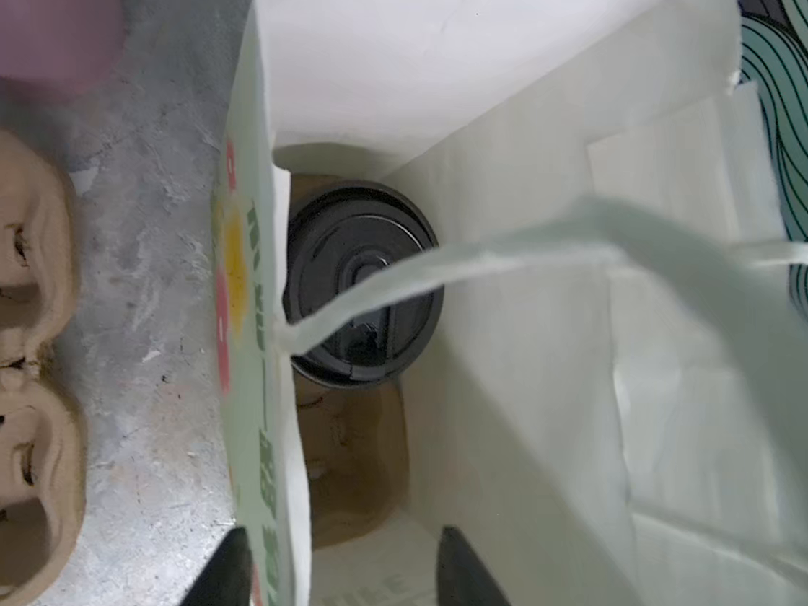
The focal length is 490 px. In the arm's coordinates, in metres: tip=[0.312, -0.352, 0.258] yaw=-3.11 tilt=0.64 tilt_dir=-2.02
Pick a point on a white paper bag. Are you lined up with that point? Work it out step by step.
White paper bag: at (485, 50)
Spot straight below the gripper: (216, 385)
Offset right in the picture ≈ 0.051 m
Offset up in the picture ≈ 0.113 m
Picture right, in the arm's axes = (cos(yaw), sin(yaw)) = (cos(-3.11), sin(-3.11)) = (-1.000, -0.032)
Picture up, in the arm's axes = (-sin(yaw), cos(yaw)) = (0.032, -1.000)
Move = offset right × picture right + offset up × picture up = 0.051 × (-1.000, -0.032) + 0.113 × (0.032, -1.000) = (-0.047, -0.115) m
Goal = tip + move = (0.312, -0.352) + (-0.047, -0.115) = (0.265, -0.467) m
Length of the move = √((-0.047)² + (-0.115)²) = 0.124 m
Lined up (within 0.02 m)? 0.124 ≥ 0.02, so no
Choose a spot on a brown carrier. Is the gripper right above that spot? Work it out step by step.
Brown carrier: at (350, 462)
Spot straight below the gripper: (216, 385)
Offset right in the picture ≈ 0.086 m
Offset up in the picture ≈ -0.049 m
Picture right, in the arm's axes = (cos(yaw), sin(yaw)) = (cos(-3.11), sin(-3.11)) = (-1.000, -0.032)
Picture up, in the arm's axes = (-sin(yaw), cos(yaw)) = (0.032, -1.000)
Move = offset right × picture right + offset up × picture up = 0.086 × (-1.000, -0.032) + (-0.049) × (0.032, -1.000) = (-0.088, 0.046) m
Goal = tip + move = (0.312, -0.352) + (-0.088, 0.046) = (0.224, -0.306) m
Length of the move = √((-0.088)² + 0.046²) = 0.099 m
Lined up (within 0.02 m)? 0.099 ≥ 0.02, so no
